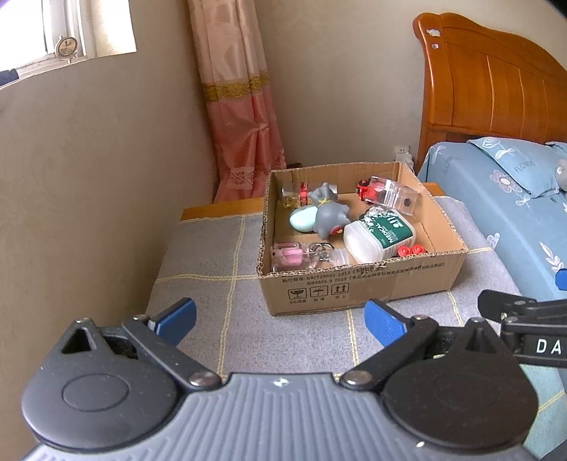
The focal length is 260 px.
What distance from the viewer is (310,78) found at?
999 mm

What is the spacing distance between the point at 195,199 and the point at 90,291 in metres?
0.49

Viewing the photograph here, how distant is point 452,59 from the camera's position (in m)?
0.75

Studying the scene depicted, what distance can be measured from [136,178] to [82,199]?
162 millimetres

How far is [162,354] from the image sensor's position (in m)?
0.07

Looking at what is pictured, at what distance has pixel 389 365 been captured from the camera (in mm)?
64

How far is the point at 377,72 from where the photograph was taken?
962 millimetres

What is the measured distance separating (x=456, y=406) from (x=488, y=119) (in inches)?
53.93

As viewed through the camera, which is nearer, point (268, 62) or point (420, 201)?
point (420, 201)

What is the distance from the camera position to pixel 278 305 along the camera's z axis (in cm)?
30.5

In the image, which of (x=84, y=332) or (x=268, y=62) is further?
(x=268, y=62)

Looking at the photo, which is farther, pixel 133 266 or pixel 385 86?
pixel 385 86

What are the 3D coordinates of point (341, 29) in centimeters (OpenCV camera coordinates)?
(26.1, -89.0, 84.5)

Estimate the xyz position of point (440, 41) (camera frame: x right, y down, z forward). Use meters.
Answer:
(0.682, -0.841, 0.728)

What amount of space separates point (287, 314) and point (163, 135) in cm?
50.0

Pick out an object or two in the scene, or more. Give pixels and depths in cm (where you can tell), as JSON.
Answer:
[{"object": "grey figurine", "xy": [327, 212], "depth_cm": 36.5}, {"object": "red toy", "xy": [384, 191], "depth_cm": 40.3}, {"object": "pink-filled clear case", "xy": [288, 255]}]

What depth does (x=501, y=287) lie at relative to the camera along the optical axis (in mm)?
290

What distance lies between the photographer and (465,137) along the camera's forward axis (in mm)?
922
